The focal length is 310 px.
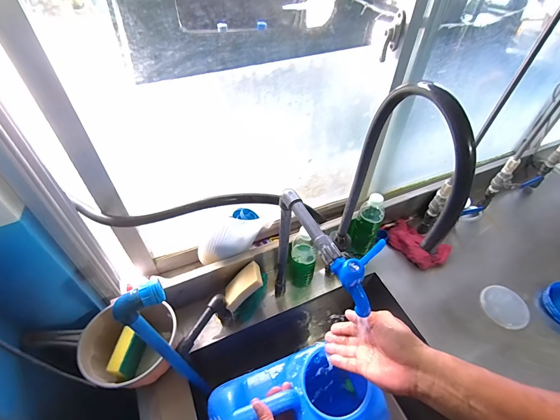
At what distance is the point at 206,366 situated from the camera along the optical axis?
91.3 cm

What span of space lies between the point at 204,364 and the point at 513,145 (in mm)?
1271

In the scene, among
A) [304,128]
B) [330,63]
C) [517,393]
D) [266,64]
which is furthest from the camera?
[304,128]

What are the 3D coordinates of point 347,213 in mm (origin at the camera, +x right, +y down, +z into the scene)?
(142, 6, 641)

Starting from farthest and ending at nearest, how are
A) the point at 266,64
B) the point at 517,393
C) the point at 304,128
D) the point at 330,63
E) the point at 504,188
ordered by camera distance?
the point at 504,188
the point at 304,128
the point at 330,63
the point at 266,64
the point at 517,393

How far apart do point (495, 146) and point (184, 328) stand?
1181 millimetres

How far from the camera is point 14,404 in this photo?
0.519 metres

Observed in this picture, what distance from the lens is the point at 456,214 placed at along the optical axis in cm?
36.5

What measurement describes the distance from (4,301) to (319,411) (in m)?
0.587

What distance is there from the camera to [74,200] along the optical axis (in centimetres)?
62.7

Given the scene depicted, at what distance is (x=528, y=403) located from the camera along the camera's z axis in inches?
12.66

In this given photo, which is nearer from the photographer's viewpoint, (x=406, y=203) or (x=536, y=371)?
(x=536, y=371)

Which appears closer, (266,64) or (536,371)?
(266,64)

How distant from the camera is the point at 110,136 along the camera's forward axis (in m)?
0.705

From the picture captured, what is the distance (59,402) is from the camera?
2.034 feet

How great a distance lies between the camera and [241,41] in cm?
52.5

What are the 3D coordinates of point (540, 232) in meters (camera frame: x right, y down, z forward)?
(0.849, 0.075, 0.995)

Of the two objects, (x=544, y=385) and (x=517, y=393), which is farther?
(x=544, y=385)

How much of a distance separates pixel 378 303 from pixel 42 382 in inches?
29.67

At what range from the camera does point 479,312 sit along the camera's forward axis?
2.440 ft

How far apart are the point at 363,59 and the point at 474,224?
2.134 ft

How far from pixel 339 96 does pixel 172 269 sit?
0.618 metres

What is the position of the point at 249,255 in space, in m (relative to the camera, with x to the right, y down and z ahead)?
(-0.076, 0.110, 0.745)
